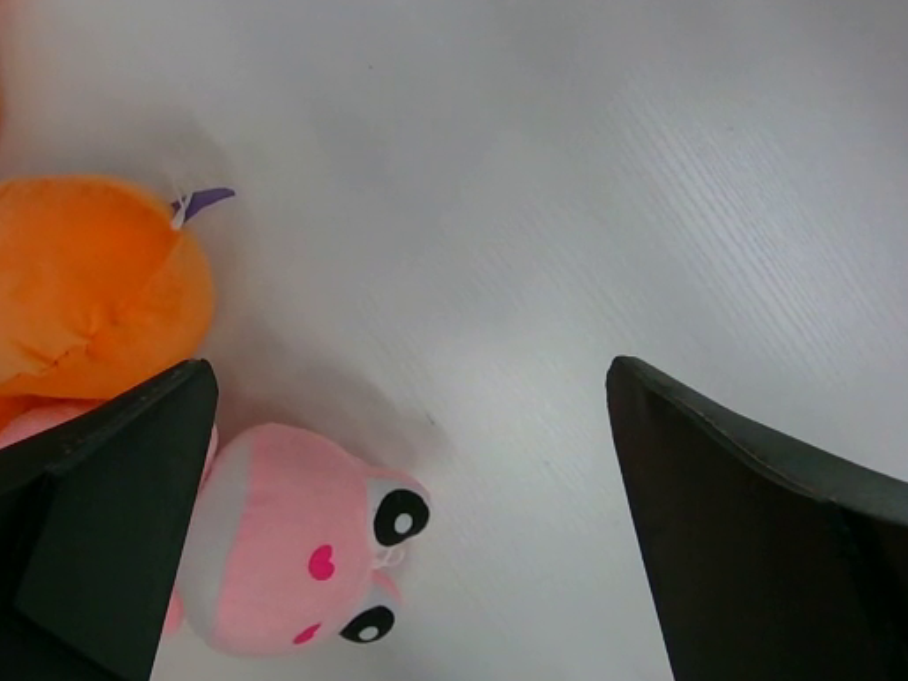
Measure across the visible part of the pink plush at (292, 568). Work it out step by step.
Physical size ≈ 9.6 cm
Edge pixels: (265, 653), (334, 444)
Size in the image = √((334 - 265)² + (653 - 444)²) = 220 px
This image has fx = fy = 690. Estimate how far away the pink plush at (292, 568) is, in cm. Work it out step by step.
Depth = focal length · physical size / size in the image = 690 · 9.6 / 220 = 30.1 cm
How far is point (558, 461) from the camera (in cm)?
37.1
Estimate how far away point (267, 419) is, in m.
0.38
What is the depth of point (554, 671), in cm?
37.9
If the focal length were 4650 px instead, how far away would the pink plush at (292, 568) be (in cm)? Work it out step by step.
Depth = focal length · physical size / size in the image = 4650 · 9.6 / 220 = 202.9 cm
